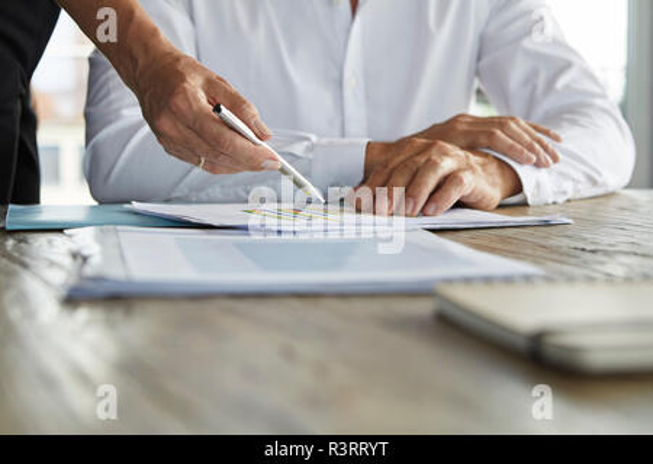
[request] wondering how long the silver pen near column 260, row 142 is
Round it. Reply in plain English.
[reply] The overall length of the silver pen near column 260, row 142 works out to 14 cm.
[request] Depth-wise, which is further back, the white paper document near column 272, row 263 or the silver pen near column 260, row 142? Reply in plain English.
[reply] Of the white paper document near column 272, row 263 and the silver pen near column 260, row 142, the one sitting further away is the silver pen.
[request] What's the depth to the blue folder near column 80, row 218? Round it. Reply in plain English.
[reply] The depth of the blue folder near column 80, row 218 is 95 cm.
